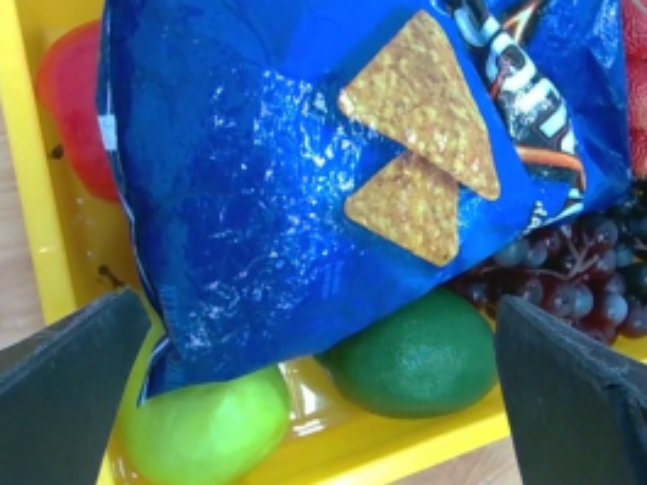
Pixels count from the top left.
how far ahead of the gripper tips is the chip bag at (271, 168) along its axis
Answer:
66mm forward.
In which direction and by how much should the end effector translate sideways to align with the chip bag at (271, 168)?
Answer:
14mm left, more or less.
